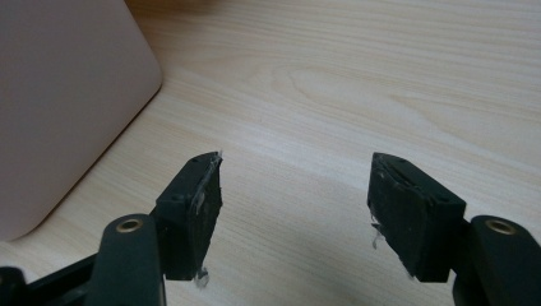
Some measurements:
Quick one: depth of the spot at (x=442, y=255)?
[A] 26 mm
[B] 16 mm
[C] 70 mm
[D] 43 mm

[C] 70 mm

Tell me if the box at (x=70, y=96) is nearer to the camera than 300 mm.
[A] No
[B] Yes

[B] Yes

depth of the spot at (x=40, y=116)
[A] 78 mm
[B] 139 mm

[B] 139 mm

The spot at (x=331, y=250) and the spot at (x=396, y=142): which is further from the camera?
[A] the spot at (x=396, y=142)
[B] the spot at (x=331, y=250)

[A] the spot at (x=396, y=142)

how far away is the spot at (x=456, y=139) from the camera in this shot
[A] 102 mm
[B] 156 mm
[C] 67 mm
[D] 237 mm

[B] 156 mm

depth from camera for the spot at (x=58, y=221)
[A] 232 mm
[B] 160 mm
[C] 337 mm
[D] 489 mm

[B] 160 mm

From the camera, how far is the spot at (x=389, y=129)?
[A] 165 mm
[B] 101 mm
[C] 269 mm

[A] 165 mm

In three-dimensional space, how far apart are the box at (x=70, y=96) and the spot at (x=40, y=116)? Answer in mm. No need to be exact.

18 mm

